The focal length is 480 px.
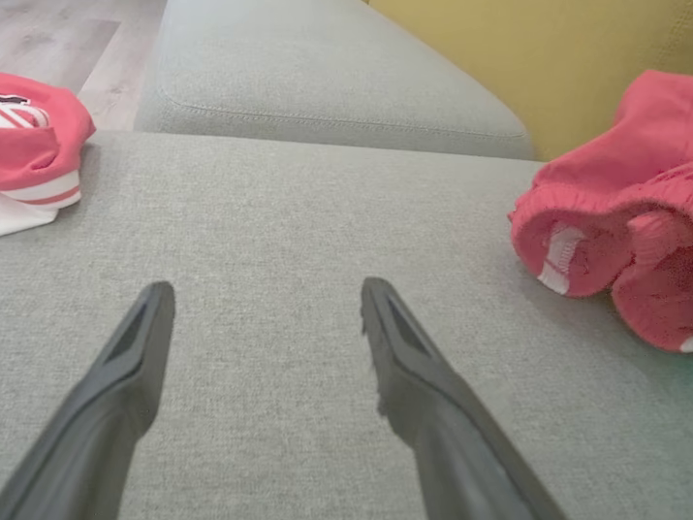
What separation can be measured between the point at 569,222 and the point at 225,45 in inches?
23.34

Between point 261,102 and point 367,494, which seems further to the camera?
point 261,102

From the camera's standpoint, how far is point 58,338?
19.5cm

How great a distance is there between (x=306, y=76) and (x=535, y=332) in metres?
0.50

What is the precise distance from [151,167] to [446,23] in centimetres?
91.9

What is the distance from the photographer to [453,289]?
0.930 ft

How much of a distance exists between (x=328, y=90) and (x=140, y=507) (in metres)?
0.57

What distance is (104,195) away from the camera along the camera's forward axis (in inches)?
11.29

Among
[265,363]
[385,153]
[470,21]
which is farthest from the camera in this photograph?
[470,21]

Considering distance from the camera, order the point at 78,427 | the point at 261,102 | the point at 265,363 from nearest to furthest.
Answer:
1. the point at 78,427
2. the point at 265,363
3. the point at 261,102

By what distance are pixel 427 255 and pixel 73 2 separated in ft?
8.83

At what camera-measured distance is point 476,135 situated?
2.227 feet

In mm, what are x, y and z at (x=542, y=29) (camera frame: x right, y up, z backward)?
(301, 358, -780)

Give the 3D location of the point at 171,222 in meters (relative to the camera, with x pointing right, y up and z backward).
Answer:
(-0.107, 0.023, -0.277)

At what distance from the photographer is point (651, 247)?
0.802 ft

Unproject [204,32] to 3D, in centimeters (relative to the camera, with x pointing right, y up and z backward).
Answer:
(-23.2, 37.5, -74.4)

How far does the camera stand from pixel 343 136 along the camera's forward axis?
0.63 meters

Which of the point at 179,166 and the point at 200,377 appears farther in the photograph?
the point at 179,166

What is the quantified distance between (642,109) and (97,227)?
299 mm

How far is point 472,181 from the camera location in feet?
1.37

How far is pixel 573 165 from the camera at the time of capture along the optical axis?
26.5 cm

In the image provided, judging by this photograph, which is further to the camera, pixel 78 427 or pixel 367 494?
pixel 367 494

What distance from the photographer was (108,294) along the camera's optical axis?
22.0 centimetres
